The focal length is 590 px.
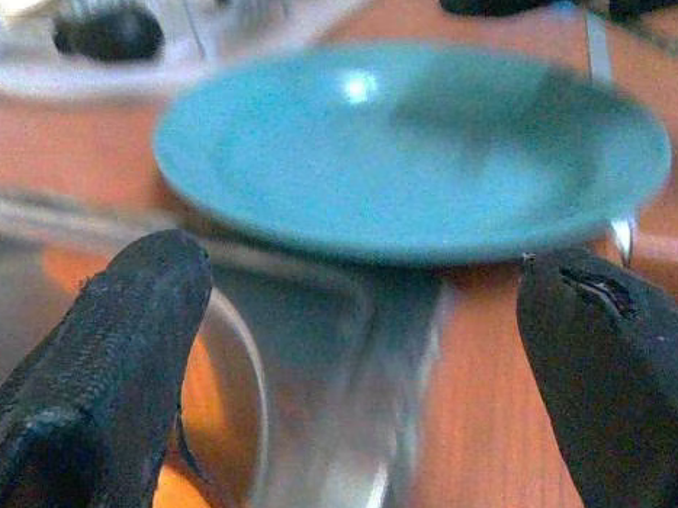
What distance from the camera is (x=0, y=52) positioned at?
1.413 ft

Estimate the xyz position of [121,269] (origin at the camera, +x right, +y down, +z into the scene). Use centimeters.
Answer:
(-3.1, 0.2, 8.1)

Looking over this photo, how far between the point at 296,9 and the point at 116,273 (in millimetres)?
543

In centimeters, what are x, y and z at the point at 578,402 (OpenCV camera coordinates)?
(3.3, 2.0, 8.3)

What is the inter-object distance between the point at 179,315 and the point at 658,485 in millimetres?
63

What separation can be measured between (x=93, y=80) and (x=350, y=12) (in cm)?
28.5

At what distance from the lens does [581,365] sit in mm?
82

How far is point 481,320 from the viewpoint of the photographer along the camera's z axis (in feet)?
0.713

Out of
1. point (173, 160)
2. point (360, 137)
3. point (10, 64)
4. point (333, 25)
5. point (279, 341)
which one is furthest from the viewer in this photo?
point (333, 25)

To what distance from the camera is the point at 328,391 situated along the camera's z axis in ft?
0.611

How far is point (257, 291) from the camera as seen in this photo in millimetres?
226

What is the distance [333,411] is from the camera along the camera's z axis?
0.590ft

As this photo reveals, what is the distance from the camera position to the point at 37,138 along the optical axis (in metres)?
0.355

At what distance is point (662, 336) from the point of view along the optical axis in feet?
0.236

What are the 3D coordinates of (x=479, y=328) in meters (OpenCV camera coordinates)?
(0.050, 0.027, 0.213)

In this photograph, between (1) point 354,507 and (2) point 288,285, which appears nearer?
(1) point 354,507

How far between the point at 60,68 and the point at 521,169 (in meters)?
0.327

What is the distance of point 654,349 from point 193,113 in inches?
10.65

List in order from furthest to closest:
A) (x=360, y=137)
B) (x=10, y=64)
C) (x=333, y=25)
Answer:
(x=333, y=25), (x=10, y=64), (x=360, y=137)

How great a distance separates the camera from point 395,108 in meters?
0.344

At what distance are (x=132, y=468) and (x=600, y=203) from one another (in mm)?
214

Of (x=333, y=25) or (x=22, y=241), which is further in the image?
(x=333, y=25)
